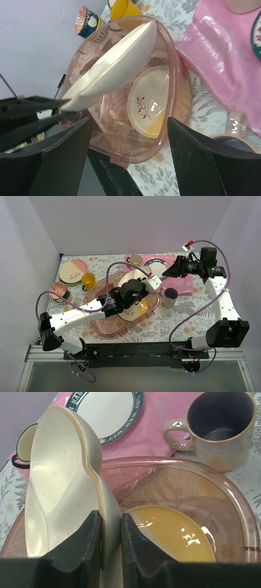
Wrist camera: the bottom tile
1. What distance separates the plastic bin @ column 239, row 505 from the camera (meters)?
~0.241 m.
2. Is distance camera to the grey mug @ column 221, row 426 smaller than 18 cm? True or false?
False.
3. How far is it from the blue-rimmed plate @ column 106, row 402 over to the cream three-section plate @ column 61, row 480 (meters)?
~0.381 m.
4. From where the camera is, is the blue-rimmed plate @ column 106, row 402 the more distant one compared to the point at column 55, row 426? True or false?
True.
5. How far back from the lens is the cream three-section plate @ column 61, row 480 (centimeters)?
~21.0 cm.
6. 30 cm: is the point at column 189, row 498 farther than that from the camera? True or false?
True.
